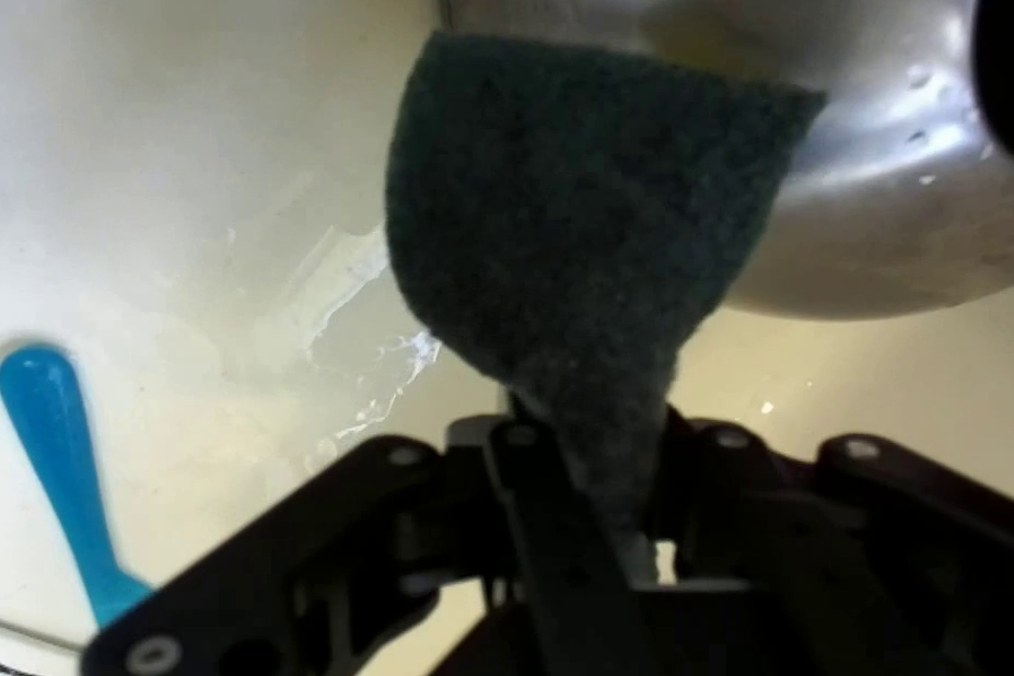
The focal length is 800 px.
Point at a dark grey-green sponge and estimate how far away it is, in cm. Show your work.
Location: (589, 165)
Opposite edges: (389, 168), (710, 311)
Apparent size = sqrt((710 - 389)**2 + (311 - 168)**2) = 351 px
True size ~ 5.9 cm
Depth = focal length * true size / apparent size = 800 * 5.9 / 351 = 13.4 cm
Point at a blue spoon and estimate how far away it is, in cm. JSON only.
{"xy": [39, 387], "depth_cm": 24.8}
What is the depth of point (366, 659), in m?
0.112
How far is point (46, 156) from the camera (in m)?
0.223
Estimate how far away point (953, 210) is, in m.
0.159
